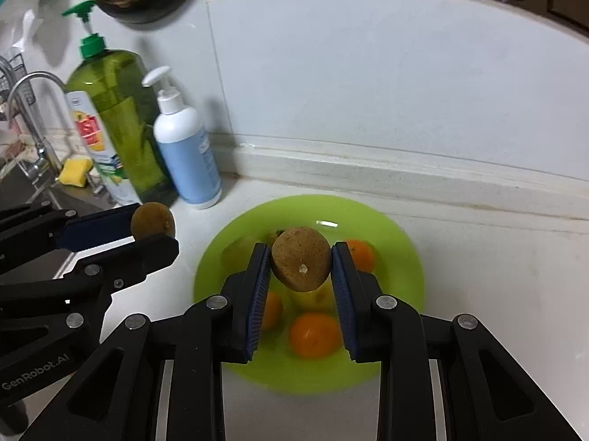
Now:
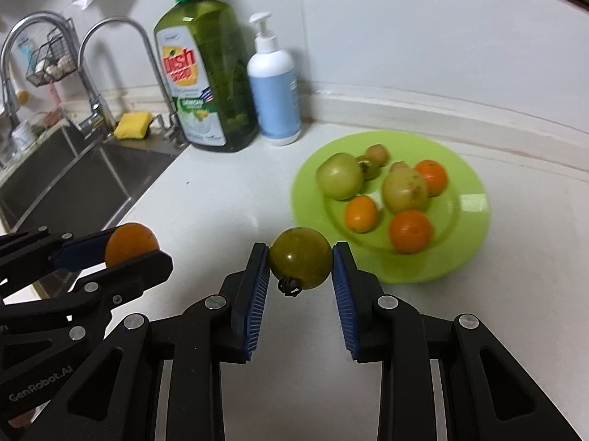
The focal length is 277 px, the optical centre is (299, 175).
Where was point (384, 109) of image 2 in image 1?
[313, 165]
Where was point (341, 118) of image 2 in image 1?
[268, 175]
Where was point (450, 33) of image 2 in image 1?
[390, 73]
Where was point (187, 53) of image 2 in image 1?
[91, 119]
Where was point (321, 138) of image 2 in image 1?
[244, 201]
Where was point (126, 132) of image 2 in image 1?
[68, 179]
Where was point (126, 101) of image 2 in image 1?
[71, 143]
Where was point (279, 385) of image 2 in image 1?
out of view
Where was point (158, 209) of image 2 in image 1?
hidden
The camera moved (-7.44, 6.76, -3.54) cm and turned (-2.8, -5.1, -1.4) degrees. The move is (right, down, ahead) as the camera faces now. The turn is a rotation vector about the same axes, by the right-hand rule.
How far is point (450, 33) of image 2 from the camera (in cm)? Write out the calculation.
Match in image 1: (390, 73)
Lens distortion: too large to triangulate
Estimated depth ~ 28.4 cm
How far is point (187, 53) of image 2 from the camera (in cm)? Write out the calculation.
Match in image 1: (91, 119)
Lens distortion: too large to triangulate
Estimated depth ~ 29.5 cm
